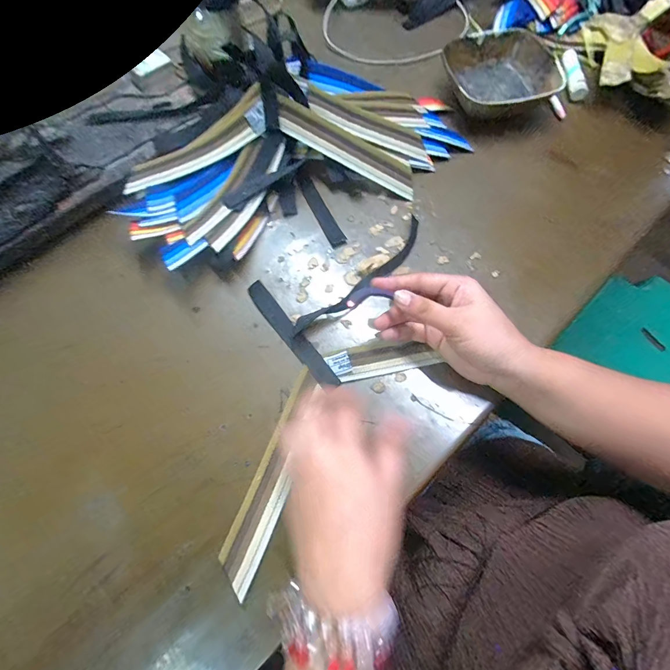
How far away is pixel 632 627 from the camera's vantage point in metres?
0.151

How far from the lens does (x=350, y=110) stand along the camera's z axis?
384 millimetres

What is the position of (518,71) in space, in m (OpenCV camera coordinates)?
(0.237, -0.340, 0.438)

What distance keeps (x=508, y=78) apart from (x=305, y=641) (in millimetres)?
613

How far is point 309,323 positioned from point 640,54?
53.9 centimetres

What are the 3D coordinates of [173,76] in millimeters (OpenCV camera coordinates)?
(-212, -340, 446)

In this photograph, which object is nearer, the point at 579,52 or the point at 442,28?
the point at 579,52

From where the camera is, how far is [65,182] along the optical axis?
0.368 metres

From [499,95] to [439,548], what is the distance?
0.538 meters

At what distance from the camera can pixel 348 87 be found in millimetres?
395

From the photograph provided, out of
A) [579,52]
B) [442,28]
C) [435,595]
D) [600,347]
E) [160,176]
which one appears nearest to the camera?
[435,595]

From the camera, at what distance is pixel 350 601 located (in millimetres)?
183

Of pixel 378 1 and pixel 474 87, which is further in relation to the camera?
pixel 378 1

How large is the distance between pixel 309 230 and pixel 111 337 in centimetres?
22.9

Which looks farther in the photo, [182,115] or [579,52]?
[579,52]

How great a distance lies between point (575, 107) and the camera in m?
0.431

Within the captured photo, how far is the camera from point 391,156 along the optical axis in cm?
38.5

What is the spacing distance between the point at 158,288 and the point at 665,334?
84.6cm

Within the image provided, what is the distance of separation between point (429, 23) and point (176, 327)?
58.6 centimetres

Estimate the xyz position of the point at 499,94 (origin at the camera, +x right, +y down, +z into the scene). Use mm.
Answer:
(214, -314, 443)

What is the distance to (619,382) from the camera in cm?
26.6

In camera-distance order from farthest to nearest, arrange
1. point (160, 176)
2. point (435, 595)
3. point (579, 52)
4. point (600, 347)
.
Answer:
point (600, 347) > point (579, 52) > point (160, 176) > point (435, 595)

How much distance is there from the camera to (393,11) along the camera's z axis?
524 mm
